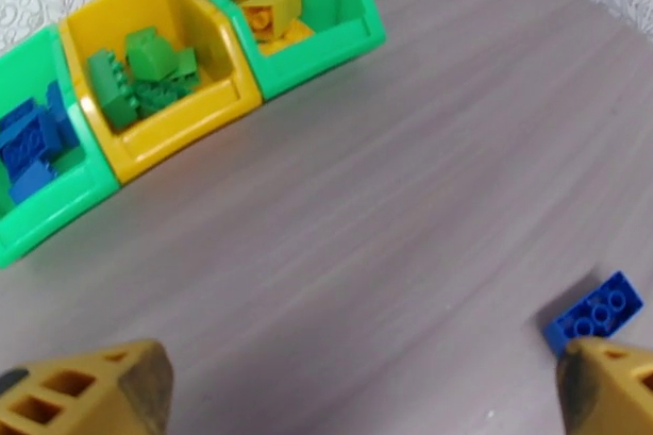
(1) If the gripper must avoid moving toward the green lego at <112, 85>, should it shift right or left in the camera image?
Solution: Right.
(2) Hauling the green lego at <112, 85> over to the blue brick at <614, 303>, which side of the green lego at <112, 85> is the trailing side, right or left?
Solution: Left.
